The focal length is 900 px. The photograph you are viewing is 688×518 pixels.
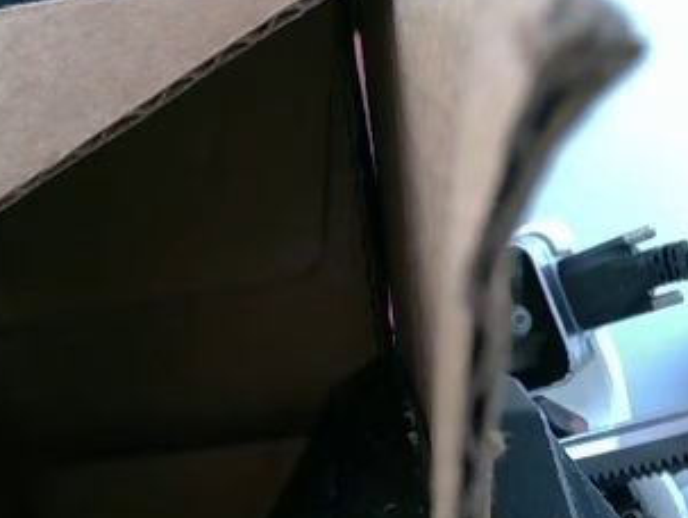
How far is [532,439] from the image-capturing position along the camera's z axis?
7.3 centimetres

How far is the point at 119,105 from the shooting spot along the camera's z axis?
0.060 m

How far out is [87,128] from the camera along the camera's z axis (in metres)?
0.059

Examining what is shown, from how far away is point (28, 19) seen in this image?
0.066 metres

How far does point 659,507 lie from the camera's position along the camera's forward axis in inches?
11.55
